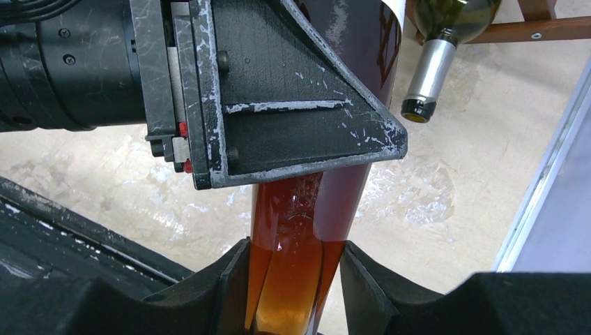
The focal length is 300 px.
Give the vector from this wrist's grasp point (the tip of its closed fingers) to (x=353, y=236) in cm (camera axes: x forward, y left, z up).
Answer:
(21.0, -6.4, -4.0)

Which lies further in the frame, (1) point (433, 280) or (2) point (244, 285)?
(1) point (433, 280)

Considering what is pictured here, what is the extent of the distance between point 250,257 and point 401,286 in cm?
6.6

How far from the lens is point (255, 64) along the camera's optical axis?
0.10m

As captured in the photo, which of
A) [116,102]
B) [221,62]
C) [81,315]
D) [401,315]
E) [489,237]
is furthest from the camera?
[489,237]

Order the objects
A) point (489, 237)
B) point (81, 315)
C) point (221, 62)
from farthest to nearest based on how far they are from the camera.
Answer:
1. point (489, 237)
2. point (221, 62)
3. point (81, 315)

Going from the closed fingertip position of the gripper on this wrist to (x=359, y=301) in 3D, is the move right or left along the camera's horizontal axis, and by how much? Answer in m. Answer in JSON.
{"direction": "right", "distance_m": 0.021}

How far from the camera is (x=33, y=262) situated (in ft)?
1.17

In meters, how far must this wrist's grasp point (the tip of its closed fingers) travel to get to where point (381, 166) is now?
0.23

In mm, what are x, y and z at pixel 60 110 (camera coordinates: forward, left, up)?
(119, 96, 24)

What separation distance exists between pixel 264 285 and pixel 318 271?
0.075ft

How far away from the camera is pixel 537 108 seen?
0.35 metres

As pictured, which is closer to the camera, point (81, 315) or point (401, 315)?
point (81, 315)

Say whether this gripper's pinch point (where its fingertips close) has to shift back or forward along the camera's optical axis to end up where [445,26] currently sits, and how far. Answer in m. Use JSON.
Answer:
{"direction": "forward", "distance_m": 0.118}

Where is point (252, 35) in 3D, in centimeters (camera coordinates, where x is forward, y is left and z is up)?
(10.2, 1.6, 4.6)

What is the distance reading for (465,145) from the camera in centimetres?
35.5

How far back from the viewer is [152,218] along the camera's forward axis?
360 millimetres

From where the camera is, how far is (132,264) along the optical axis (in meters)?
0.36

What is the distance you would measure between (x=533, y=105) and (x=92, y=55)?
0.43 m

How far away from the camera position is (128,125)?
14.26 inches

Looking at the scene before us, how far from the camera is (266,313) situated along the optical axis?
4.89 inches

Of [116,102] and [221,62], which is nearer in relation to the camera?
[221,62]

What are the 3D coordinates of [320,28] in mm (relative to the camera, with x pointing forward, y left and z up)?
(110, -7, 52)

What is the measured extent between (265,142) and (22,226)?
1.364ft

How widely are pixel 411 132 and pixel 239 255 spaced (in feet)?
0.98

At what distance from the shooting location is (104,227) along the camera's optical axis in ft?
1.18
